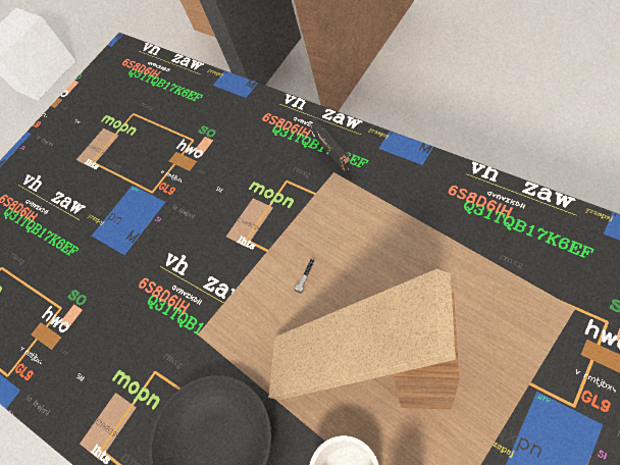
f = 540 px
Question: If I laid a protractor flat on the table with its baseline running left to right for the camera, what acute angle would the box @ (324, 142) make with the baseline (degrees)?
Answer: 57

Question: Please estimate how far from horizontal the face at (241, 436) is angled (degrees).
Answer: 0

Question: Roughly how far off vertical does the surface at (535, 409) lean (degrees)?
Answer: 90

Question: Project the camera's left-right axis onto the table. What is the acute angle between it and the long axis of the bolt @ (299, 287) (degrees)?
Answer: 65

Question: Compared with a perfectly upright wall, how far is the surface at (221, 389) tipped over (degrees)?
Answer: 43

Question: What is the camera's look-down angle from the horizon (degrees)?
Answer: 61

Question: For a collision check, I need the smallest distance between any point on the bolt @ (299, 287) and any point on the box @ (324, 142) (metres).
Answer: 0.124

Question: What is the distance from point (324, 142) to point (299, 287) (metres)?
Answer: 0.188

